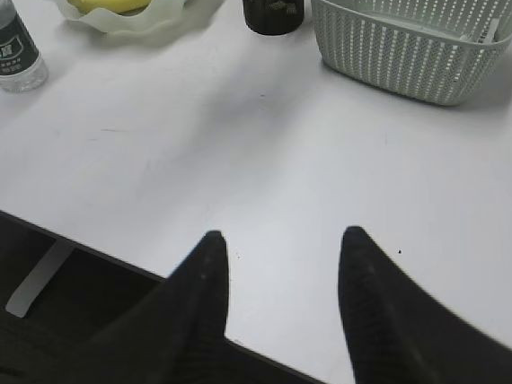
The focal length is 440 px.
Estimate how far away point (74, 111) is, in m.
0.470
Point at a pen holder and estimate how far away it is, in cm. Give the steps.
Position in the image: (271, 1)
Endpoints: (243, 4), (304, 4)
Size in the image = 304 − 243 = 61 px
Actual size ≈ 7.2 cm
Distance from the camera = focal length × actual size ÷ size in the image = 440 × 7.2 ÷ 61 = 51.9 cm
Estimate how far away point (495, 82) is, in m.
0.474
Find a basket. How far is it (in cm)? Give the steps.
Position in the image: (413, 47)
Endpoints: (316, 39), (511, 39)
Size in the image = 511 − 316 = 195 px
Actual size ≈ 18.6 cm
Distance from the camera = focal length × actual size ÷ size in the image = 440 × 18.6 ÷ 195 = 42.0 cm
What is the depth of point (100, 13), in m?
0.499
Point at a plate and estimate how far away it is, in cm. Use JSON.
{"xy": [127, 17], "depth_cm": 51.6}
